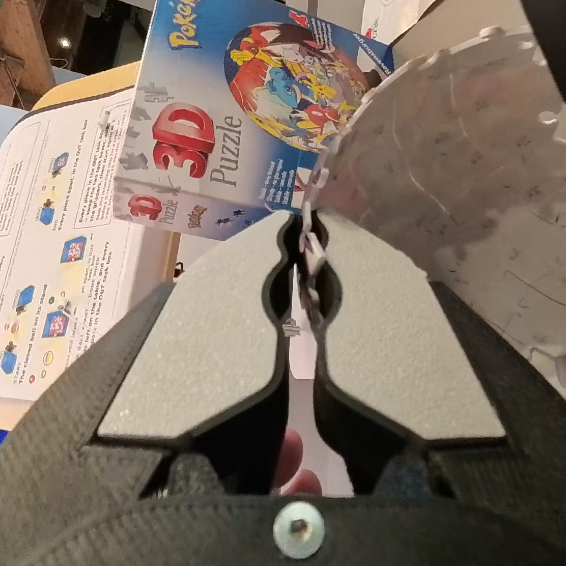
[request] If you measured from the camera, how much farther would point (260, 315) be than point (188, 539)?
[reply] 3.5 cm
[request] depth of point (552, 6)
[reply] 8.9 cm
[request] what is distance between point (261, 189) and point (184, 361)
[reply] 18.3 cm
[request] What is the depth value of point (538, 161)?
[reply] 15.4 cm
